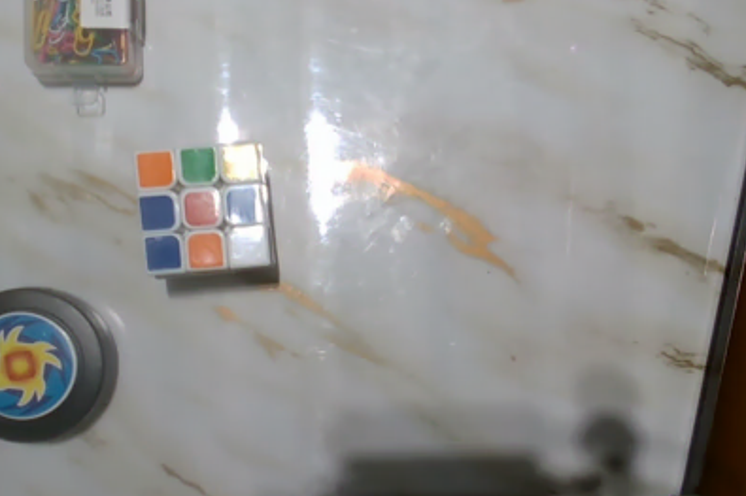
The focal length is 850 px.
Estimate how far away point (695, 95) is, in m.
0.424
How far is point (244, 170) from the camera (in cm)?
37.1
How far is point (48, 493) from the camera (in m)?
0.431
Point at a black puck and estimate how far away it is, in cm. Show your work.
Position in the image: (33, 359)
Opposite edges: (32, 289), (32, 442)
Size in pixels = 442 - 289 = 153 px
Physical size ≈ 7.2 cm
Distance = focal length · physical size / size in pixels = 850 · 7.2 / 153 = 40.0 cm
